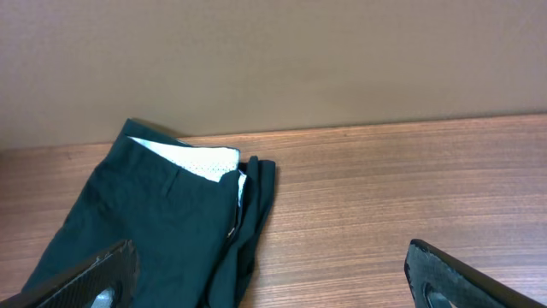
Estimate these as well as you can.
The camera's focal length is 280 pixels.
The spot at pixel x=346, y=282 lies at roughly 34.3 centimetres from the camera.
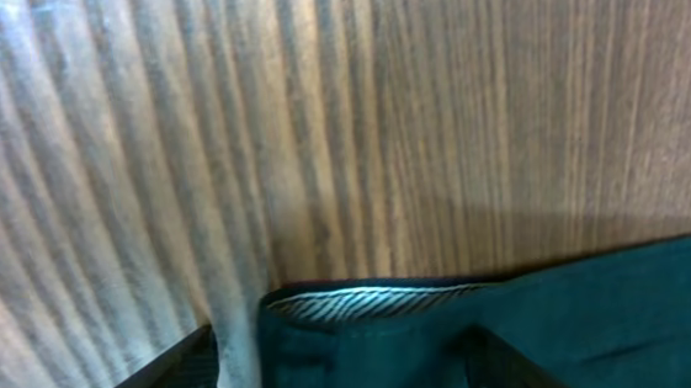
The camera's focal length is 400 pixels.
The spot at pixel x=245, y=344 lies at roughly 9.8 centimetres from the camera.
